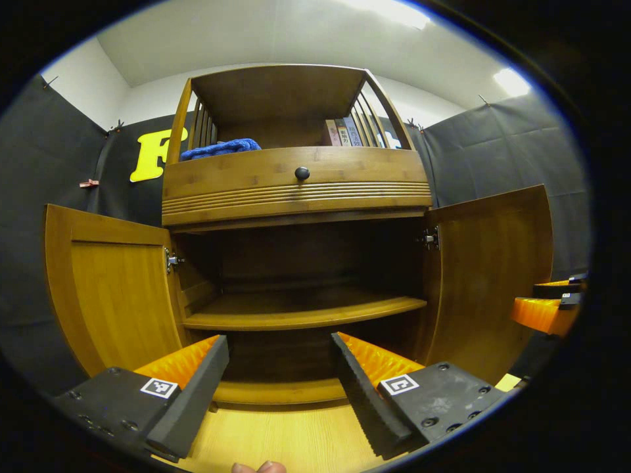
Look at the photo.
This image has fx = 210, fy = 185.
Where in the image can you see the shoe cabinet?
294,196
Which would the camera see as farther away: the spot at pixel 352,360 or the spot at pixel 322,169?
The spot at pixel 322,169
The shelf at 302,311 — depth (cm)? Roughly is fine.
44 cm
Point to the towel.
219,148
